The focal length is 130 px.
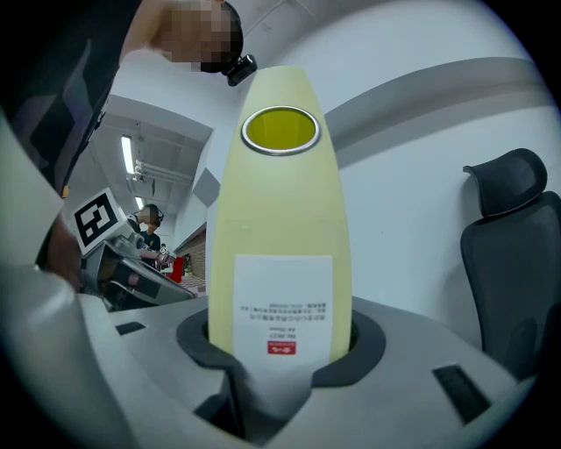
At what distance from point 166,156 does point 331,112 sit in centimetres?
330.4

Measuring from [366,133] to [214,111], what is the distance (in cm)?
140.3

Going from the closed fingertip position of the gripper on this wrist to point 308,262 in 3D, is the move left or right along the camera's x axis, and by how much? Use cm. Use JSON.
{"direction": "right", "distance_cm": 2.0}

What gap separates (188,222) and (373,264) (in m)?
2.584

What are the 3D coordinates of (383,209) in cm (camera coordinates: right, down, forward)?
(34.3, -4.7, 37.9)

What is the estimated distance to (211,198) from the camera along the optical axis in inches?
39.25

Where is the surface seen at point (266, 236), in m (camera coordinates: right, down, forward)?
(-0.007, 0.006, 0.063)

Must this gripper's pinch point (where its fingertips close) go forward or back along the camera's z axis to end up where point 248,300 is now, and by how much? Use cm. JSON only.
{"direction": "back", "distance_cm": 5.2}

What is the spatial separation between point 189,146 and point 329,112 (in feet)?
9.066

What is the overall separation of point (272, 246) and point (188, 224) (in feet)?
8.802

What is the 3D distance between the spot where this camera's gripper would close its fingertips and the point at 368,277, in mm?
432

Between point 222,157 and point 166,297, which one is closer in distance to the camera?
point 166,297

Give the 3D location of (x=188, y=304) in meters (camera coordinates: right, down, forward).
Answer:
(-0.060, 0.052, 0.067)

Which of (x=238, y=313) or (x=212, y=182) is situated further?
(x=212, y=182)

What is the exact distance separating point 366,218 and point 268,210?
463mm

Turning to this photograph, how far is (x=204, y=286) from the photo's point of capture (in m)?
1.121

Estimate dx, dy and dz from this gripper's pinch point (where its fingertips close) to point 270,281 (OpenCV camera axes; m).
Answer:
(0.002, -0.027, -0.050)

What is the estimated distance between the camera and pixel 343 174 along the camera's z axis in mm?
490

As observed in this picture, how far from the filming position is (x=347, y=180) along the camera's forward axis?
0.475 m

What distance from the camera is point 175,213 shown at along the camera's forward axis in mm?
4429

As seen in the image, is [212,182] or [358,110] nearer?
[358,110]

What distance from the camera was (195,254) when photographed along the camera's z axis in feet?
6.620

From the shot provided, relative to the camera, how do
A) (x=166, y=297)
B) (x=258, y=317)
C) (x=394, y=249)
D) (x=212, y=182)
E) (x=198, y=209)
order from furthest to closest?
(x=198, y=209) > (x=212, y=182) > (x=394, y=249) > (x=166, y=297) > (x=258, y=317)

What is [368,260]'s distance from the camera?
0.393m

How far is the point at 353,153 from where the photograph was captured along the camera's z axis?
1.519 feet

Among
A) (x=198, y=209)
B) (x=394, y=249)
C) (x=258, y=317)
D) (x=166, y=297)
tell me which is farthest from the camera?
(x=198, y=209)

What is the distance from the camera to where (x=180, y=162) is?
2.384m
